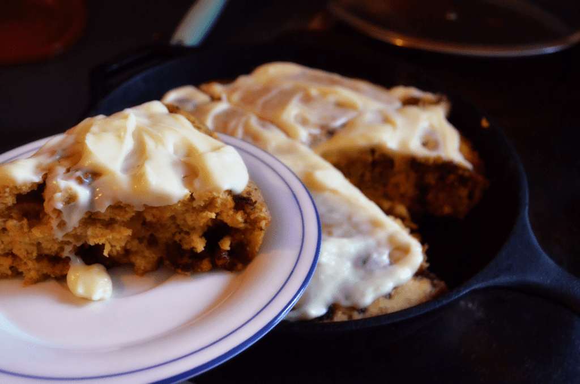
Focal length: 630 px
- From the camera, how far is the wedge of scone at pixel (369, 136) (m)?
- 0.363m
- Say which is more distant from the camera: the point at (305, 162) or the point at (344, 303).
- the point at (305, 162)
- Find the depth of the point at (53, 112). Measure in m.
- 0.478m
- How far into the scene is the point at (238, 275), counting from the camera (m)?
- 0.259m
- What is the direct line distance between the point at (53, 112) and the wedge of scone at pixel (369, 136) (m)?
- 0.255m
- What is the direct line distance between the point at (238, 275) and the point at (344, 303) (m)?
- 0.054m
